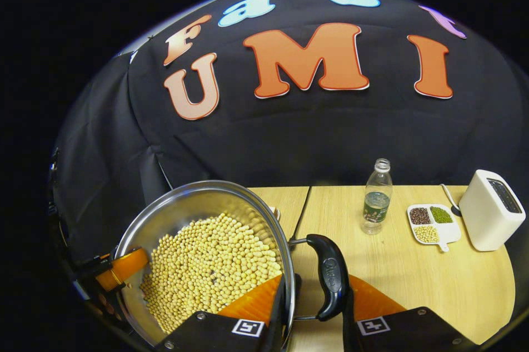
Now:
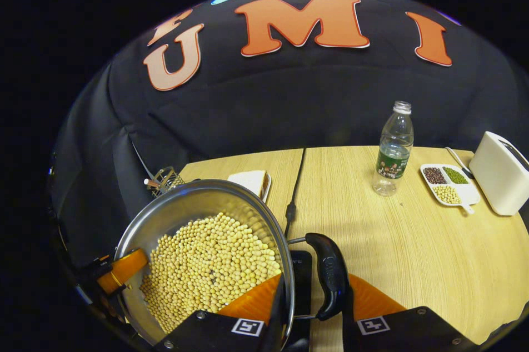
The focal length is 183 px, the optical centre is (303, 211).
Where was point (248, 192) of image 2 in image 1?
moved
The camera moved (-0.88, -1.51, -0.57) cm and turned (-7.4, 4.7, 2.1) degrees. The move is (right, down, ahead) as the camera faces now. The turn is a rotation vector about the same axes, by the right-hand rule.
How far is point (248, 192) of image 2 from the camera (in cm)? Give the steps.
Same point in image 1: it moved, so can't triangulate
Estimated depth ~ 17.6 cm
